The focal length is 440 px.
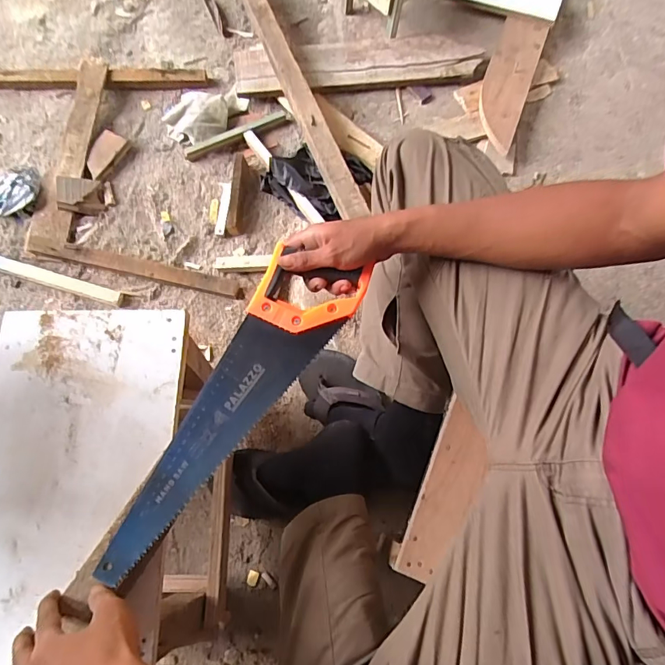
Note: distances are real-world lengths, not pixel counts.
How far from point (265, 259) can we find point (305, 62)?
0.474 m

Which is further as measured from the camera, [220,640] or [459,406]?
[220,640]

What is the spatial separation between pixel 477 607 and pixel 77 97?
3.894 ft

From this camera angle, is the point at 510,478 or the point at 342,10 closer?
the point at 510,478

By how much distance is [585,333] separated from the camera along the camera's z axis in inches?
18.85

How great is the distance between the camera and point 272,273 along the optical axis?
52.3 centimetres

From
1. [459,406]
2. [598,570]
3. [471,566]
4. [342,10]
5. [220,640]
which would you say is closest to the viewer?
[598,570]

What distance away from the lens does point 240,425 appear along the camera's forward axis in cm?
46.7

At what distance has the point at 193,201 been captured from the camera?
0.959 m

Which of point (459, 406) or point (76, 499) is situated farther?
point (459, 406)

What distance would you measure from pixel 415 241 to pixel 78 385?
1.402ft

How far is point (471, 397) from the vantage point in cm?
51.0

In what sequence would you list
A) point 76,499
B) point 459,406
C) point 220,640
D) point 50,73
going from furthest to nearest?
1. point 50,73
2. point 220,640
3. point 459,406
4. point 76,499

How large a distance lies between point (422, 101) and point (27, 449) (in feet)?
3.255

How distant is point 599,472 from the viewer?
0.361 meters

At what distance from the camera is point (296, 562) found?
55.1cm

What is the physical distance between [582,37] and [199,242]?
1.007 meters

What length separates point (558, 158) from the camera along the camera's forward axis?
0.990m

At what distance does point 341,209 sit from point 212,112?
37.4 cm

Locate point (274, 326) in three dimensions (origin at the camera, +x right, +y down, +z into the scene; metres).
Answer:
(-0.067, -0.004, 0.510)

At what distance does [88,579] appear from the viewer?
16.06 inches

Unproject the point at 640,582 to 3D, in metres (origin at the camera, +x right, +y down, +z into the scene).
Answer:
(0.243, 0.199, 0.337)

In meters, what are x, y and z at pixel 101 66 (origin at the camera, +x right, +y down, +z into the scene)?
(-0.494, -0.558, 1.001)
